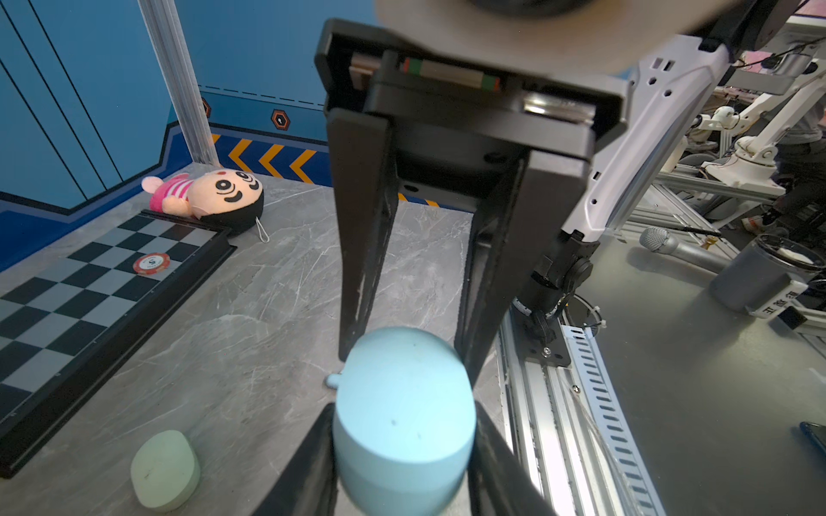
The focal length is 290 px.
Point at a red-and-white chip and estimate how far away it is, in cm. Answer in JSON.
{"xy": [150, 264], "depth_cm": 39.3}
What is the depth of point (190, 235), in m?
0.449
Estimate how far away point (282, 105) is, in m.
0.660
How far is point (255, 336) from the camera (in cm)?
37.5
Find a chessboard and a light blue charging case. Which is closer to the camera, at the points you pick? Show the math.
Chessboard: at (78, 317), depth ~ 32.6 cm
Light blue charging case: at (405, 411), depth ~ 7.6 cm
Depths: 7.6 < 32.6
Closer: light blue charging case
